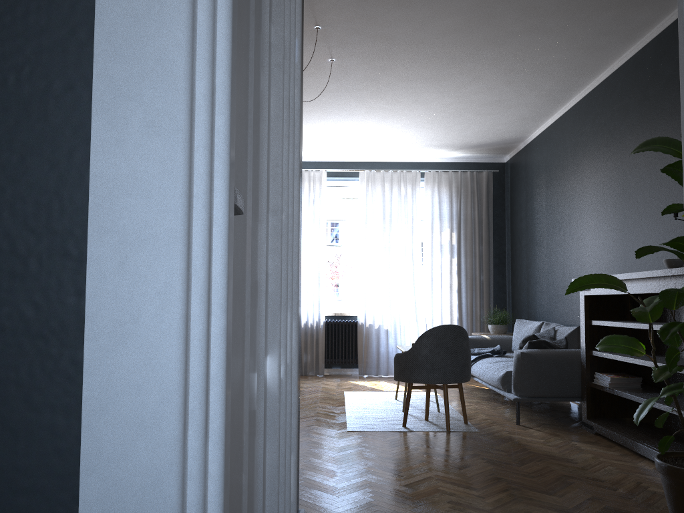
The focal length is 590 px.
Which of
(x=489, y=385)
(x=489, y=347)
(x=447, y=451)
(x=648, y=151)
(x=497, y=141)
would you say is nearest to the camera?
(x=447, y=451)

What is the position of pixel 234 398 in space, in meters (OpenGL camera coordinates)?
(-0.20, -0.25, -1.10)

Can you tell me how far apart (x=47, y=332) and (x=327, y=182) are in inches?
317

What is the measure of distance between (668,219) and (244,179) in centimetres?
390

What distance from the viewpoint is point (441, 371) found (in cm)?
451

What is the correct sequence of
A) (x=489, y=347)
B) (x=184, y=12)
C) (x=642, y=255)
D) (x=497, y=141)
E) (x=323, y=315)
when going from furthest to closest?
(x=323, y=315) → (x=497, y=141) → (x=489, y=347) → (x=642, y=255) → (x=184, y=12)

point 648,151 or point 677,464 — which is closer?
point 677,464

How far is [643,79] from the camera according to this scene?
455 centimetres

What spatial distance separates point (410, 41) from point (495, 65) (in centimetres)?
90

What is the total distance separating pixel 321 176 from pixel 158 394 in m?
7.68

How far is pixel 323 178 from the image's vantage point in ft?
26.5

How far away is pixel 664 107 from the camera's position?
14.0ft

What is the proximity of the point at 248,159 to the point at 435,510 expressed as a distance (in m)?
2.14

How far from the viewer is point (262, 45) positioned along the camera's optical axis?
138 centimetres

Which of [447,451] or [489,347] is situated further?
[489,347]

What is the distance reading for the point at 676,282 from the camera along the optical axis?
334 cm

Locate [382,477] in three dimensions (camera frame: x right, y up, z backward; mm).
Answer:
(224, -1175, -3283)

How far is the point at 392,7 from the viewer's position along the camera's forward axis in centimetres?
408

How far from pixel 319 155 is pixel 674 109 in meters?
4.82

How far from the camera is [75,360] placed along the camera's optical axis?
0.49 metres

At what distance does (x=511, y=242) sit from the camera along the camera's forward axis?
7.99 meters

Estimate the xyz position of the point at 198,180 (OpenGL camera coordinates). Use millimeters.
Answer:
(-118, 70, -485)

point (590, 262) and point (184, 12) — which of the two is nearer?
point (184, 12)
